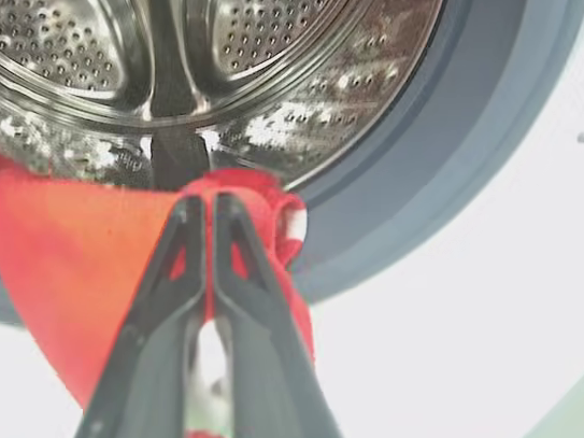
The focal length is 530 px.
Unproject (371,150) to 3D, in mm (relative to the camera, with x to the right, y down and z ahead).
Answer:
(46, -41, 322)

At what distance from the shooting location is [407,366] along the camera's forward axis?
354 mm

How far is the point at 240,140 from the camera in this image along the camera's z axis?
60.8 cm

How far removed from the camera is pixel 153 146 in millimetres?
590

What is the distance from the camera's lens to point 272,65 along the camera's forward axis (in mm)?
631

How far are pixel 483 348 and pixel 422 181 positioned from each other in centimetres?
12.9

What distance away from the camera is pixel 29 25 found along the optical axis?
1.745 ft

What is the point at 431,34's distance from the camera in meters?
0.282

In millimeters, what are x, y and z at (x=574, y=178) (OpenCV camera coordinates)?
(143, -21, 290)

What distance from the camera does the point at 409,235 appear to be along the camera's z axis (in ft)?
0.950

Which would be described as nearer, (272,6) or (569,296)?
(569,296)

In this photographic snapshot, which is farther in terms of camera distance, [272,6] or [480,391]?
[272,6]

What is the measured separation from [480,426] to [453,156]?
25.6 centimetres

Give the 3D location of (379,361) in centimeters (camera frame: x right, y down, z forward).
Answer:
(5.4, 9.2, 36.1)

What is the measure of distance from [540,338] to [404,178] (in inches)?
5.78

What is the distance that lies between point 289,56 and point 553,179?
0.402m

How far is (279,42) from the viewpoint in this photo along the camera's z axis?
2.042 ft

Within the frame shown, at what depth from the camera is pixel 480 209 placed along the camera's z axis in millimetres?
294

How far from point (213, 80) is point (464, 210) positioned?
1.360ft

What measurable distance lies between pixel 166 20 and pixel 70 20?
0.105m
